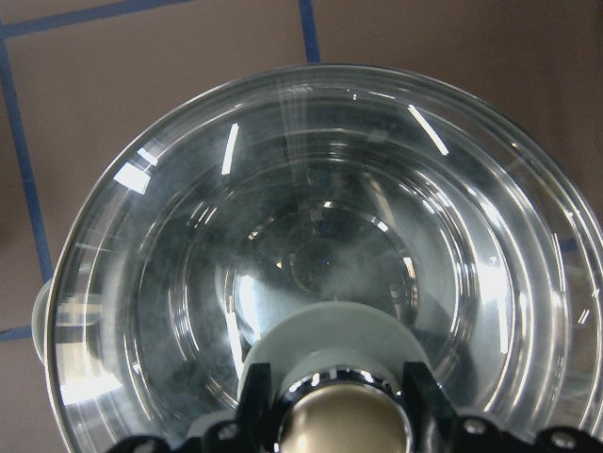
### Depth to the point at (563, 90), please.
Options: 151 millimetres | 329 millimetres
329 millimetres

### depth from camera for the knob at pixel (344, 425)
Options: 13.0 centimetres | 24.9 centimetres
13.0 centimetres

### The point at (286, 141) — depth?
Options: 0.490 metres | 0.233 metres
0.233 metres

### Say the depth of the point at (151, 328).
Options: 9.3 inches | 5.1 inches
9.3 inches

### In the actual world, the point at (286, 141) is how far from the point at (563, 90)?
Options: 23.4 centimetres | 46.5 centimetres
23.4 centimetres

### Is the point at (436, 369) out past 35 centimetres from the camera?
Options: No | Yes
No

